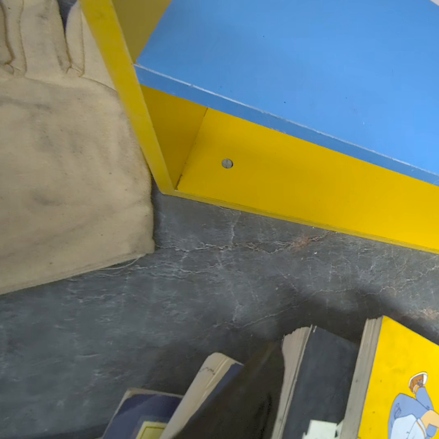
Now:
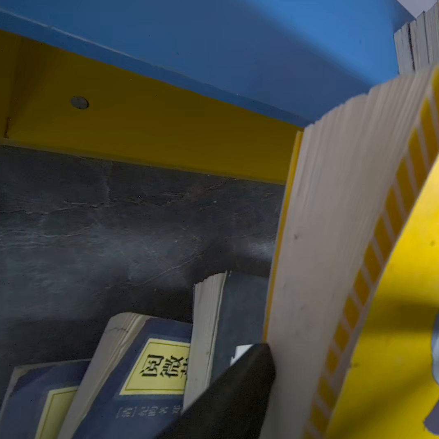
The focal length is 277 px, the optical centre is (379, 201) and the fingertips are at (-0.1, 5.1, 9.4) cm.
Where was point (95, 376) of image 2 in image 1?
[181, 416]
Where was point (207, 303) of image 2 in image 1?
[289, 360]
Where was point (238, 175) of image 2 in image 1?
[340, 228]
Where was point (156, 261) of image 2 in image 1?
[257, 306]
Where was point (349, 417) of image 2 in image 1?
out of view
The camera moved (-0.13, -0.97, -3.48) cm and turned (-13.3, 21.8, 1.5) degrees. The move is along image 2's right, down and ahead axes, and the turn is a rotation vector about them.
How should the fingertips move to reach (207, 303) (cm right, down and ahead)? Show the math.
Match in image 1: (289, 360)
Lens distortion: small
Without the rotation = (289, 360) rotated by (13.3, -21.8, -1.5) degrees = (172, 310)
Parallax in x = 172 - 207 = -35 px
Pixels from centre = 172 - 379 = -207 px
Depth = (focal length × move right - pixels from centre × move ahead) / parallax = (277 × (-0.13) - (-207) × (-3.48)) / (-35) = (-36.01 - 720.36) / (-35) = -756.37 / (-35) = 21.6 cm
Right of the camera ≈ -13.5 cm
Down from the camera ≈ 7.5 cm
From the fingertips = (right, down, depth) - fingertips = (-13.5, 7.5, 21.6) - (-0.1, 5.1, 9.4) = (-13.4, 2.4, 12.2) cm
Between the fingers? no
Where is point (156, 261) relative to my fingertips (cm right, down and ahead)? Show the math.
Match in image 1: (257, 306)
Lens distortion: small
Without the rotation = (257, 306) rotated by (13.3, -21.8, -1.5) degrees = (116, 261)
Parallax in x = 116 - 156 = -40 px
Pixels from centre = 116 - 379 = -263 px
Depth = (focal length × move right - pixels from centre × move ahead) / parallax = (277 × (-0.13) - (-263) × (-3.48)) / (-40) = (-36.01 - 915.24) / (-40) = -951.25 / (-40) = 23.8 cm
Right of the camera ≈ -19.3 cm
Down from the camera ≈ 4.8 cm
From the fingertips = (right, down, depth) - fingertips = (-19.3, 4.8, 23.8) - (-0.1, 5.1, 9.4) = (-19.2, -0.3, 14.4) cm
Between the fingers? no
